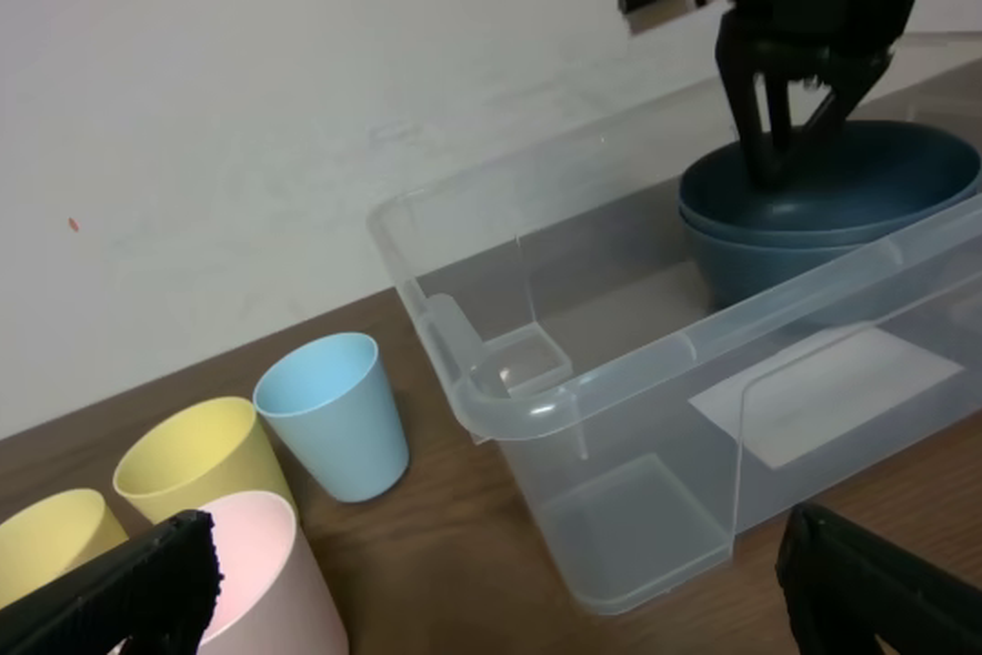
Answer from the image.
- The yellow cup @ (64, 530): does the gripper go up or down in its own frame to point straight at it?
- Move the gripper down.
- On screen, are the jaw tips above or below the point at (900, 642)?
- In the photo, the jaw tips are above the point at (900, 642).
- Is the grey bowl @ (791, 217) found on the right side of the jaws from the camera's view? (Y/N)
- Y
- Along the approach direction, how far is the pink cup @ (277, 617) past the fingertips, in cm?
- Approximately 7.8 cm.
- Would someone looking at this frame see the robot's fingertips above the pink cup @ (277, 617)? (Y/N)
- Y.
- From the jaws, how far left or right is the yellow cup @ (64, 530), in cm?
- 22.1 cm left or so.
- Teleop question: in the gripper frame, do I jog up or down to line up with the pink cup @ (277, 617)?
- It's down.
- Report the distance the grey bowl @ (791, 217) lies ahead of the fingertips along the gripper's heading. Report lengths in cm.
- Estimated 28.1 cm.
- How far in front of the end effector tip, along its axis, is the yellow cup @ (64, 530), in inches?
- 6.2 in more.
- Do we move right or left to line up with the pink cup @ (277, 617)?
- Left, as far as I can tell.
